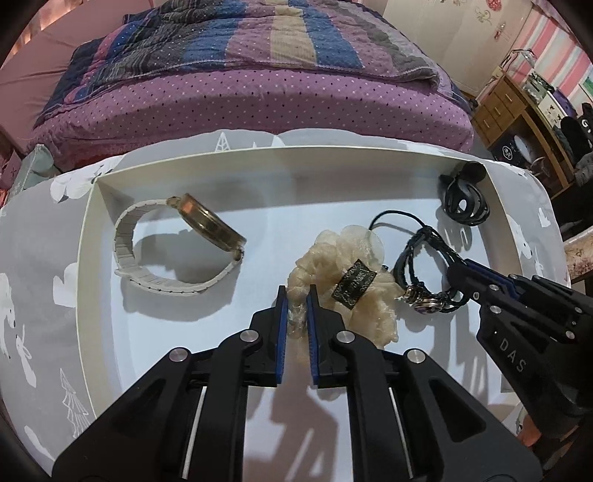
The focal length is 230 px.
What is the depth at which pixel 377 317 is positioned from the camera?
11.1 cm

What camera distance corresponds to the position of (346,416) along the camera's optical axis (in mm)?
109

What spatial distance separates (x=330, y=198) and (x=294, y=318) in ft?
0.288

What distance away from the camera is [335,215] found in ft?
0.506

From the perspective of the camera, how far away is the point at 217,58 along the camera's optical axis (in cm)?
57.8

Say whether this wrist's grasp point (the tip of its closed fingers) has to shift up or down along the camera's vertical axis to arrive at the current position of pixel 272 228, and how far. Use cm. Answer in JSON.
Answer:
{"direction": "up", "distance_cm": 4.0}

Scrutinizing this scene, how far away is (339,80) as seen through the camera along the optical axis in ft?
2.116

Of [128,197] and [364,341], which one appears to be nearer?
[364,341]

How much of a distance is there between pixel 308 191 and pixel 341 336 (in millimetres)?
103

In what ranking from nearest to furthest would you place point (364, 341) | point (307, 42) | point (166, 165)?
point (364, 341)
point (166, 165)
point (307, 42)

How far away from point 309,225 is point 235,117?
71.2 centimetres

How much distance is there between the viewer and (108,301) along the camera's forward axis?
0.111m

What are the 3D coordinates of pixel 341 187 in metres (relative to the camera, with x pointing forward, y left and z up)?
(0.157, -0.032, 0.034)

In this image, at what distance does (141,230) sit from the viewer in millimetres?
132

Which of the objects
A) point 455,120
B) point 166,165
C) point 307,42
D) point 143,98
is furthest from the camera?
point 455,120

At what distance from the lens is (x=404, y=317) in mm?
136

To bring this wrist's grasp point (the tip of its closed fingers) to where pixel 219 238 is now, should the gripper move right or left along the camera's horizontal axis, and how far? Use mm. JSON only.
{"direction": "left", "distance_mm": 36}

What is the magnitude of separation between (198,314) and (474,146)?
7.398 ft

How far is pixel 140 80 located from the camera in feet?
1.838

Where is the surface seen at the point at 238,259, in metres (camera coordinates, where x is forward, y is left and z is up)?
(0.113, 0.029, -0.011)

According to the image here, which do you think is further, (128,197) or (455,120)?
(455,120)

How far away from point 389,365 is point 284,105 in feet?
2.554

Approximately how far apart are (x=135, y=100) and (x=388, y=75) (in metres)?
0.923

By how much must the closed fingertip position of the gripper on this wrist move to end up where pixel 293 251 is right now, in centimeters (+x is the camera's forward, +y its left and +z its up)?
(1.1, 0.2, 2.6)

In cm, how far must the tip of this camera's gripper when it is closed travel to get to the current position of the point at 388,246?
7.3

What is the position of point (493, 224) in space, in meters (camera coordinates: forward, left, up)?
(0.158, -0.187, 0.011)

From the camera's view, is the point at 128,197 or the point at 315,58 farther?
the point at 315,58
